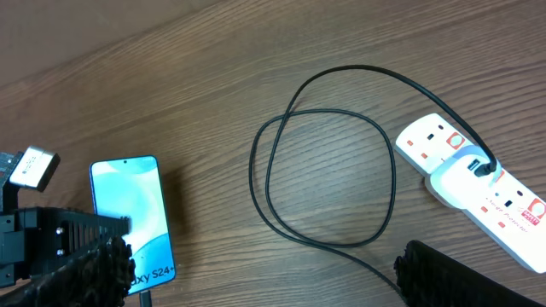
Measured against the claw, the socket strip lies right.
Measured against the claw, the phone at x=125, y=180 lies left.
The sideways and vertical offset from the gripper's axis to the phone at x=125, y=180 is 17.3 cm to the left and 9.5 cm down.
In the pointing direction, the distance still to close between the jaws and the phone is 21.1 cm.
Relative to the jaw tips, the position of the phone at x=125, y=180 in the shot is higher.
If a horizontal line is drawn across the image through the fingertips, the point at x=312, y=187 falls above it.
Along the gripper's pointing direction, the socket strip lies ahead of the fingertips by 18.1 cm.
